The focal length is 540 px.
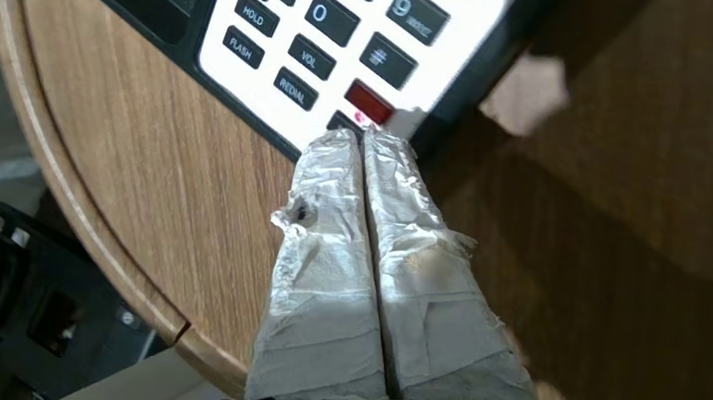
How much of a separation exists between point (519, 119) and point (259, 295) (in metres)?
0.136

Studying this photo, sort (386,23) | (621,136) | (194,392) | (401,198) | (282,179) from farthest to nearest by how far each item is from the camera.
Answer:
(194,392) > (282,179) > (621,136) > (386,23) > (401,198)

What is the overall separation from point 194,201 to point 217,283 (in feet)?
0.135

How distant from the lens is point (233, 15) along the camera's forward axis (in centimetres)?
16.2

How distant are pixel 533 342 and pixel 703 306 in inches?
2.12

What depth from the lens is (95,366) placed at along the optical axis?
1.686 ft

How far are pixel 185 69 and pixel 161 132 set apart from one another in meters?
0.063

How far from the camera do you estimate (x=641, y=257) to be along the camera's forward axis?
6.97 inches

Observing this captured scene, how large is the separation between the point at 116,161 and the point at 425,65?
0.571ft

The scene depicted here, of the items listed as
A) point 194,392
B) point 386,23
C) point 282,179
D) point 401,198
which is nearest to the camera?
point 401,198

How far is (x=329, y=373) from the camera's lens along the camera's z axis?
75 mm

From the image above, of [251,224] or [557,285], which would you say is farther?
[251,224]

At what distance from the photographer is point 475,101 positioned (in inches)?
5.73

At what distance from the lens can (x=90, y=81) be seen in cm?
24.2

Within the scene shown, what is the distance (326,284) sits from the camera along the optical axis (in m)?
0.088

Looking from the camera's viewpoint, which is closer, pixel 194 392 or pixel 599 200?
pixel 599 200

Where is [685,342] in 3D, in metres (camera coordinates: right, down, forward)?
(0.105, 0.045, 0.181)

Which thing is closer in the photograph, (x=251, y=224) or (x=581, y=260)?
(x=581, y=260)

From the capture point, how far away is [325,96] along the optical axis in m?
0.161

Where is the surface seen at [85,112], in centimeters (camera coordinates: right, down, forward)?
(-13.2, -4.3, 25.0)

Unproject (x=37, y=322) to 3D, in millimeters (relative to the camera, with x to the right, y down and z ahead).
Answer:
(-330, 127, 533)

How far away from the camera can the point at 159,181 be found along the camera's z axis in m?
0.245

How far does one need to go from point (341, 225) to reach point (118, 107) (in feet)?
0.603
